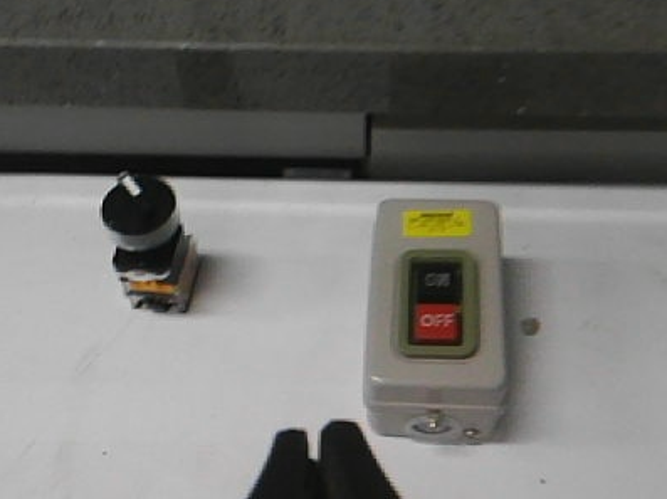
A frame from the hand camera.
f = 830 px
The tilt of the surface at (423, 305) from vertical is 86°.
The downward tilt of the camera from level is 52°.
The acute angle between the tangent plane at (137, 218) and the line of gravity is 76°.
